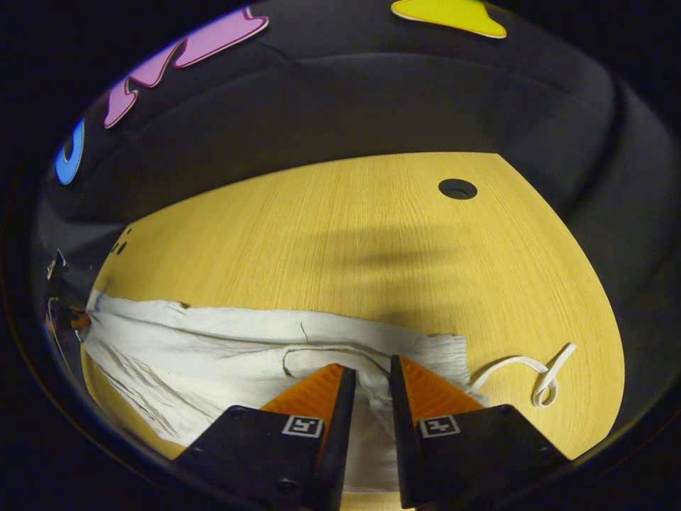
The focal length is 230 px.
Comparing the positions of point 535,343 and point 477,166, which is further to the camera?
point 477,166

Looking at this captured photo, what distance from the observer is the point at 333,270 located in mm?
225

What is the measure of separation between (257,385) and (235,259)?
6.97 inches

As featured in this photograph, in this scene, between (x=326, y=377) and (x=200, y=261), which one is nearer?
(x=326, y=377)

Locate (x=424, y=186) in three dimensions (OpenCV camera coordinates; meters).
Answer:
(0.117, -0.113, 0.296)

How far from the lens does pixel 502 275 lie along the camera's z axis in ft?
0.587

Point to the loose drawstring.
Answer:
(556,365)

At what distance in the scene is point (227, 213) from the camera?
1.159ft

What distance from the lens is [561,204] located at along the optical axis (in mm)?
312

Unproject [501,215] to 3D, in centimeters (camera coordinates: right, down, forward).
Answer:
(19.9, -6.0, 23.1)

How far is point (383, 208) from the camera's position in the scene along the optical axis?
27.6 centimetres

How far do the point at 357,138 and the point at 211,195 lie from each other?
12.86 inches

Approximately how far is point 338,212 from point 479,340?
22.8cm

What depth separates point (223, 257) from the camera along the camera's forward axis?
277mm

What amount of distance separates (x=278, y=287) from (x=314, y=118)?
11.58 inches

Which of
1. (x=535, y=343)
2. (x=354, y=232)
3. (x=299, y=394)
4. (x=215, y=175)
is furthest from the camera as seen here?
(x=215, y=175)

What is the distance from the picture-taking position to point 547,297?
14.9cm

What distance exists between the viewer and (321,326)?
0.177 metres
